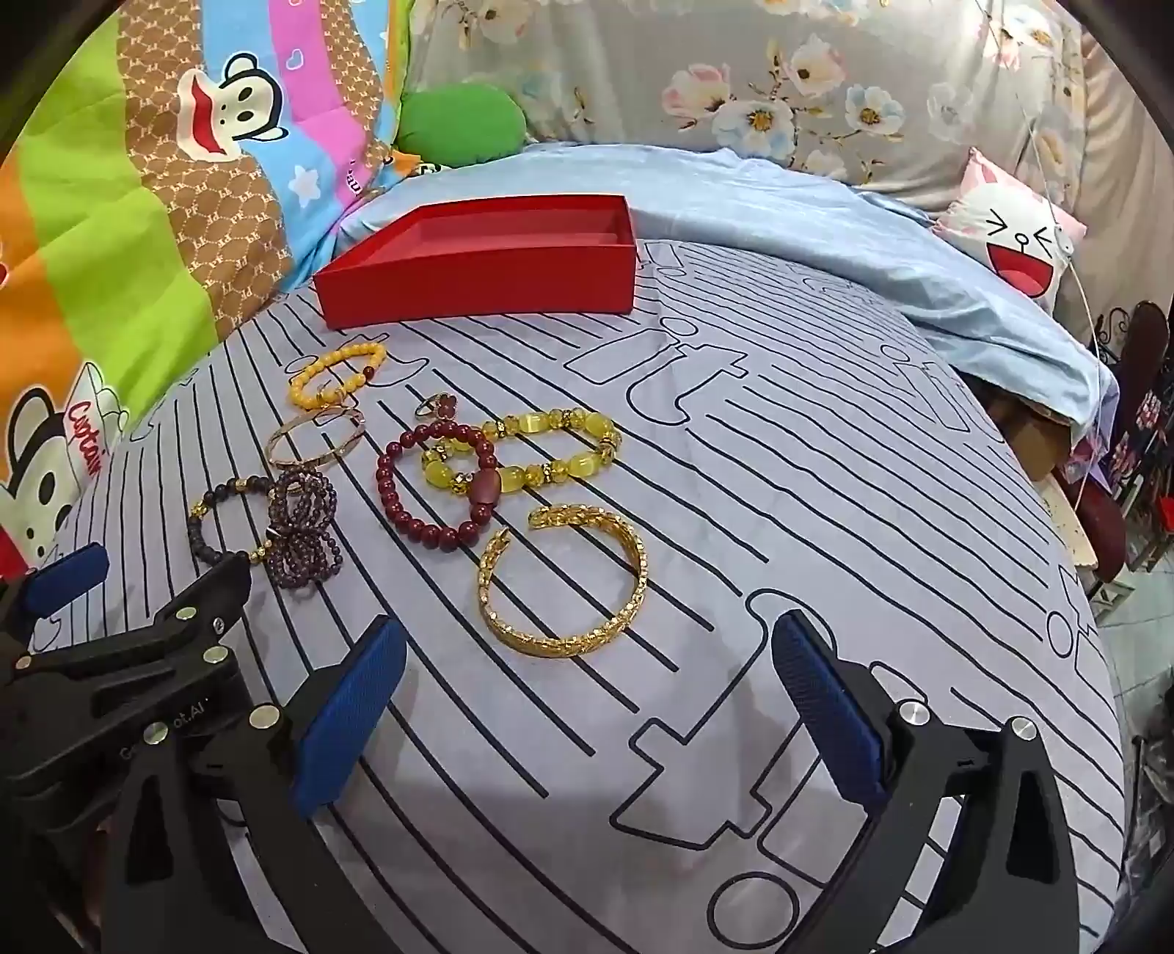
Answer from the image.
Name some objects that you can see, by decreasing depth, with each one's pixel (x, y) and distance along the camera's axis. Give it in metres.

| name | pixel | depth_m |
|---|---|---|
| green pillow | [467, 123] | 0.797 |
| light blue blanket | [786, 244] | 0.426 |
| red box | [557, 253] | 0.266 |
| gold bracelet | [326, 396] | 0.228 |
| ring | [431, 406] | 0.227 |
| gold bracelet | [584, 464] | 0.189 |
| gold bracelet | [610, 522] | 0.169 |

